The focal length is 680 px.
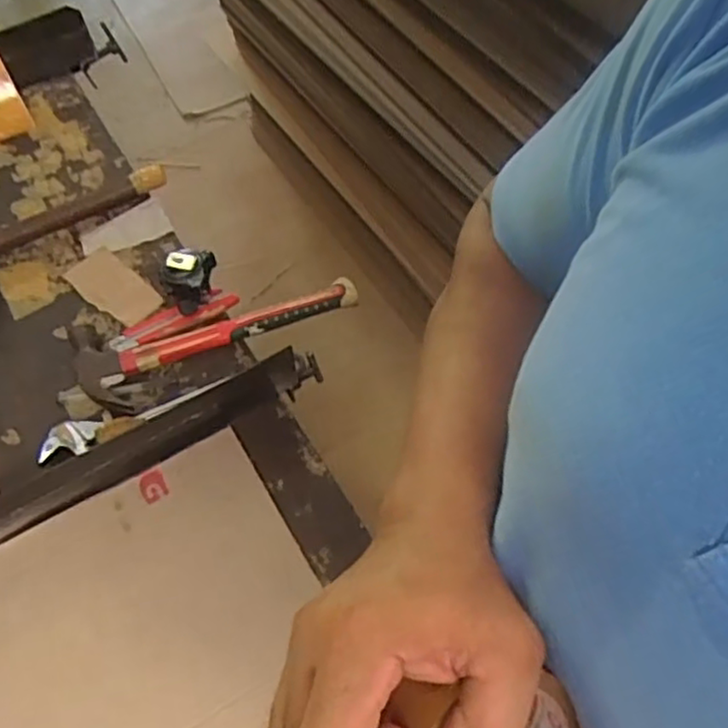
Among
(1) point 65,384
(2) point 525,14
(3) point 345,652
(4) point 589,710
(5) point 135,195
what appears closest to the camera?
(3) point 345,652

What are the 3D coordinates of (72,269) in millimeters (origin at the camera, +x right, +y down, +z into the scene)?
(-365, -118, 852)

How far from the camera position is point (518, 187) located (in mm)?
425

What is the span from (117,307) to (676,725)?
75.3 cm

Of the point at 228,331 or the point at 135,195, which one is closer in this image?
the point at 228,331

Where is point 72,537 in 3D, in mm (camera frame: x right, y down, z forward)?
(-288, 171, 673)

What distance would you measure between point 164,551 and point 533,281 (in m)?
0.459

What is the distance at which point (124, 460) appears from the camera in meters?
0.691

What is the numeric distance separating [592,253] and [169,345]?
1.953 ft

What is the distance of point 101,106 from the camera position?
7.280 ft

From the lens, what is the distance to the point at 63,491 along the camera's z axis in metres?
0.677

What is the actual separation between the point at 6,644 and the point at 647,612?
60.5 cm

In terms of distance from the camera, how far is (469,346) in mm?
423

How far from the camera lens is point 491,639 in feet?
0.925

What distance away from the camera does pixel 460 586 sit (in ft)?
0.967

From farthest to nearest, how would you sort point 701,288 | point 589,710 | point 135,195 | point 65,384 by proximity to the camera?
point 135,195
point 65,384
point 589,710
point 701,288

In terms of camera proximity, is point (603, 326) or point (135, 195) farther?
point (135, 195)

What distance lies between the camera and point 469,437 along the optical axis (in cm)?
37.7

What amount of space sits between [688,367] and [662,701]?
122mm

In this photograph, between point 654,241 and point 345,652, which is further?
point 345,652

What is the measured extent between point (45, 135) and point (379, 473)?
3.422ft

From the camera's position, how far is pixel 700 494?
20.6cm

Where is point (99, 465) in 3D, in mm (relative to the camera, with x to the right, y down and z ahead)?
(-263, 101, 676)
